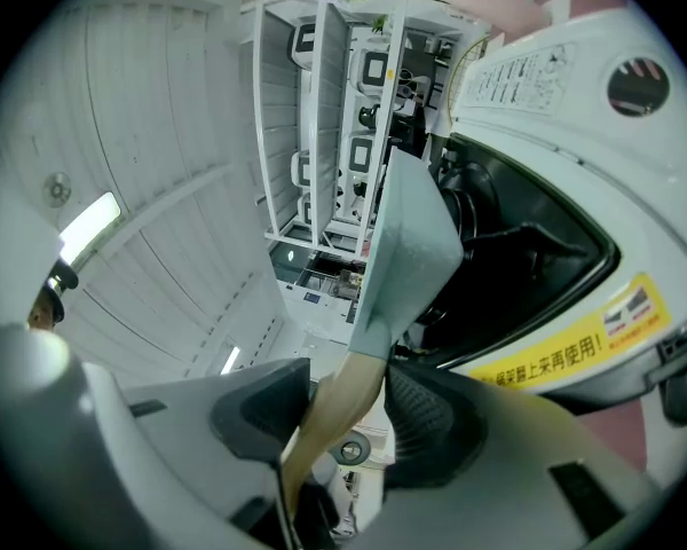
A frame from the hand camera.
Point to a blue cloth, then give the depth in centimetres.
not in the image
Give the pixel coordinates of a handle.
(346, 393)
Depth estimate for the surface at (245, 211), please. I need it in centimetres. Digits only.
226
